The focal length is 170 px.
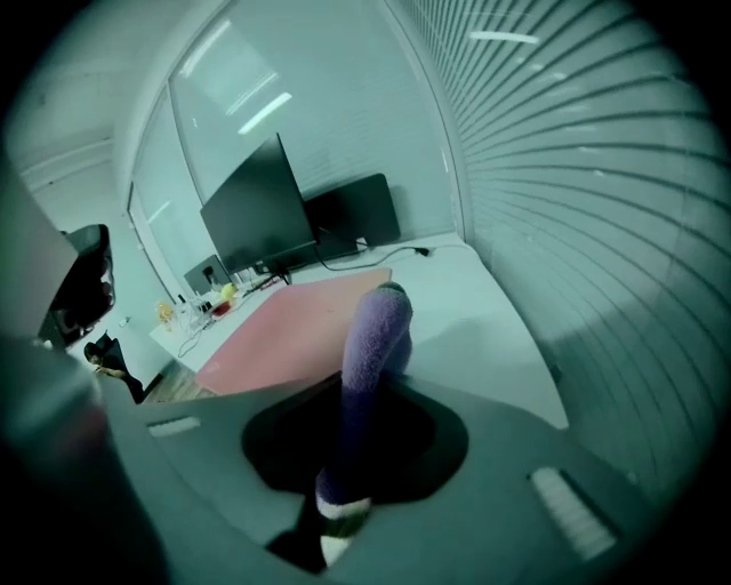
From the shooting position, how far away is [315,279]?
615 millimetres

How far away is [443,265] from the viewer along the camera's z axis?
41.1 cm

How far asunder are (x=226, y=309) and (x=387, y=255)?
752mm

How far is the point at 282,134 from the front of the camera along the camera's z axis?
547 millimetres

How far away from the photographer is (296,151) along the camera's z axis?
1.927 feet

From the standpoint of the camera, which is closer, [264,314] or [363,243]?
[264,314]

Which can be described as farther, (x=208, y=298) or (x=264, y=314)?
(x=208, y=298)

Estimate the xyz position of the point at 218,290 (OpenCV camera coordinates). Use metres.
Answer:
(-0.915, 0.017, 0.908)

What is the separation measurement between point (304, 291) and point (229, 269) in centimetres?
60.2

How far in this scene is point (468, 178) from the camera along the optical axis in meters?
0.46

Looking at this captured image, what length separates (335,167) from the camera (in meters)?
0.59

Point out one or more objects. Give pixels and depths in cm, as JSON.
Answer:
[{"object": "purple fleecy cloth", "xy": [372, 343], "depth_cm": 8.8}]

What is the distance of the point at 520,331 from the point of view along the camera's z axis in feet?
0.63

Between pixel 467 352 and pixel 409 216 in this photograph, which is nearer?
pixel 467 352

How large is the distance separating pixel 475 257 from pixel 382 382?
16.90 inches

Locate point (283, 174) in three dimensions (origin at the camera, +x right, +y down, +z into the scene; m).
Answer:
(-0.248, -0.355, 0.454)

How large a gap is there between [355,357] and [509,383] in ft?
0.64

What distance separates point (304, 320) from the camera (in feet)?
1.29
